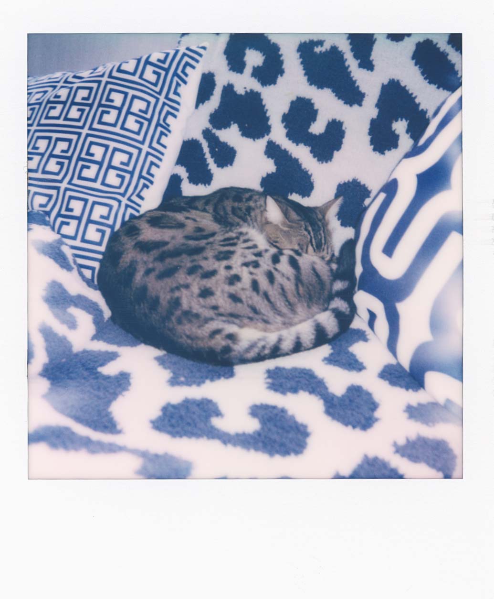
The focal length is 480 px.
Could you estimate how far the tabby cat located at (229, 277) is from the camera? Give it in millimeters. 671 millimeters
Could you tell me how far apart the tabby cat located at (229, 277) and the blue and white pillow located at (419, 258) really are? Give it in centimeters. 25.5 centimeters
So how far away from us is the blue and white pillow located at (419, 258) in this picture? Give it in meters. 0.617 meters
